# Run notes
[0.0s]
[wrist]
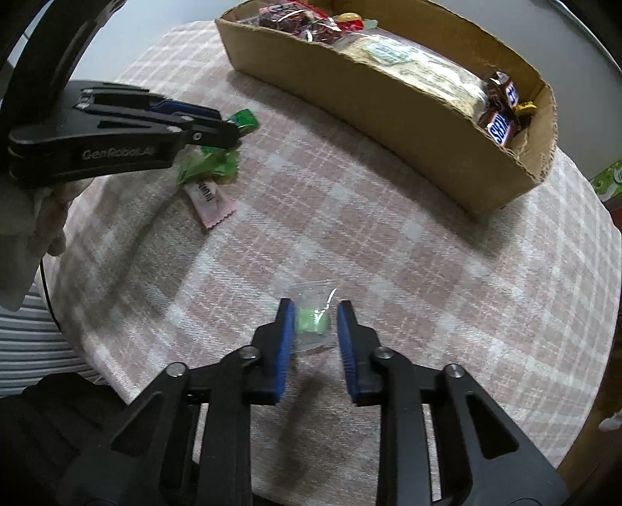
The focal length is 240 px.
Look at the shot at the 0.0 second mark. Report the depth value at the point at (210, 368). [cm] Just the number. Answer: 7
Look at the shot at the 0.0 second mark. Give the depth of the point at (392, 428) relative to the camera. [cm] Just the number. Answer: 4
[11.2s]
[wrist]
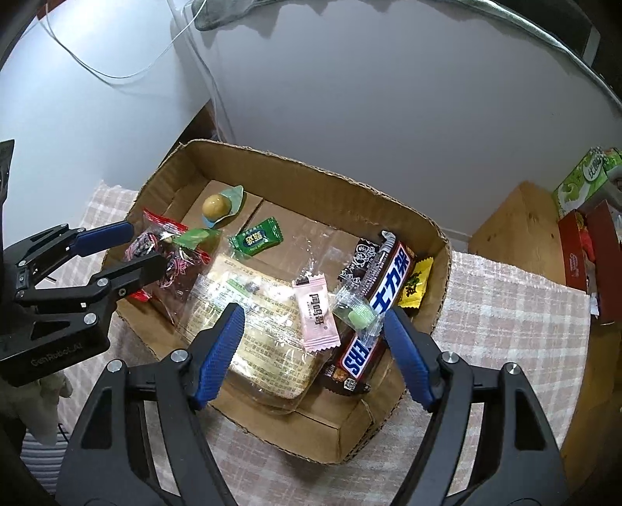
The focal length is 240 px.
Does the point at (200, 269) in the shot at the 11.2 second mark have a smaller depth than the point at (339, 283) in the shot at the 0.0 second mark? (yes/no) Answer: No
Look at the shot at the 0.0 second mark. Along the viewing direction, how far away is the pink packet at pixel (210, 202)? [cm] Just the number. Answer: 14
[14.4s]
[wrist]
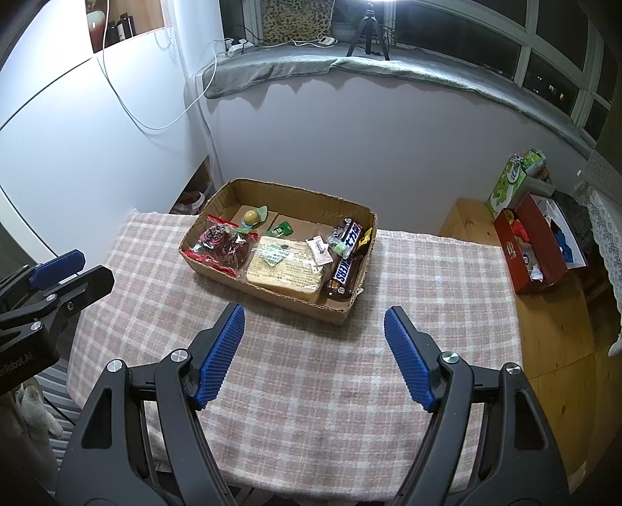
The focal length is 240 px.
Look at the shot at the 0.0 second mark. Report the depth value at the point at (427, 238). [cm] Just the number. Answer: 13
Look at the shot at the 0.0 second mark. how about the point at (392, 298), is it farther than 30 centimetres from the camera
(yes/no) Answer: No
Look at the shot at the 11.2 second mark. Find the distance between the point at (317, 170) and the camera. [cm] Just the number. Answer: 16
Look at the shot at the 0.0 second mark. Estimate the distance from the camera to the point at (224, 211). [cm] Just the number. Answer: 14
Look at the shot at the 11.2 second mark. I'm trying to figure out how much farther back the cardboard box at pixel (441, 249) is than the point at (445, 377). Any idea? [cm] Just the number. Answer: 8
